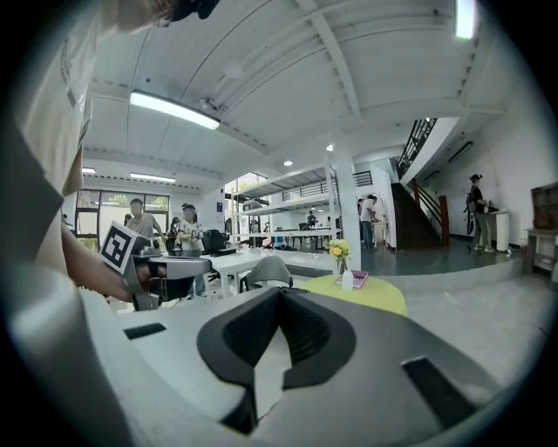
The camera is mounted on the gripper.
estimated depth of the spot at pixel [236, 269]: 1.28 metres.
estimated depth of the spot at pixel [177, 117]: 1.46 metres.
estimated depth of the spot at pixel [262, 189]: 2.49 metres.
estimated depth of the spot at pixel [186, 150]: 2.40 metres.
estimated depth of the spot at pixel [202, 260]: 0.21 metres.
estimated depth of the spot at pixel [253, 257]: 1.62 metres.
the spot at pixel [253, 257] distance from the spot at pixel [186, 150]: 2.81 metres.
